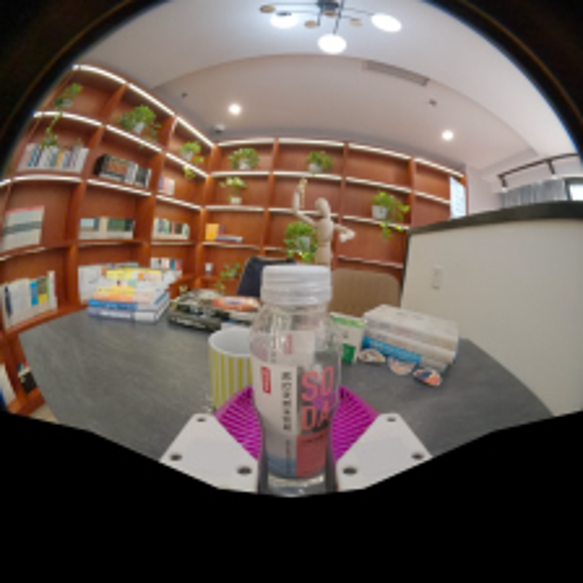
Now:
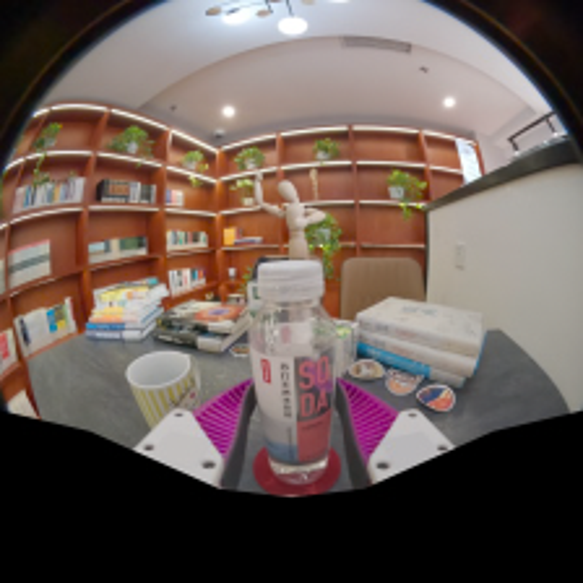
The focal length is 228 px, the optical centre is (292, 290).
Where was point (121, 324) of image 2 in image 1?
[131, 304]
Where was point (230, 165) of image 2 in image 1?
[223, 162]
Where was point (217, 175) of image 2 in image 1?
[209, 170]
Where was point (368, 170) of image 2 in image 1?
[355, 187]
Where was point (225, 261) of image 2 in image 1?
[203, 256]
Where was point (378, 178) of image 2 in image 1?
[364, 196]
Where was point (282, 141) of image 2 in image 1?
[278, 147]
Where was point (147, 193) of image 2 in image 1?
[142, 176]
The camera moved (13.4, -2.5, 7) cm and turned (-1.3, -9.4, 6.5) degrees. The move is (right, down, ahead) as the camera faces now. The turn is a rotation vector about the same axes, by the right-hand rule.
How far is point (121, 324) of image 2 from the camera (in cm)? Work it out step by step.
Match in image 1: (131, 304)
Lens distortion: too large to triangulate
Depth by eye ~ 48.0 cm
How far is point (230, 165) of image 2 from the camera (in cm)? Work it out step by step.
Match in image 1: (223, 162)
Lens distortion: too large to triangulate
Depth by eye ~ 247.6 cm
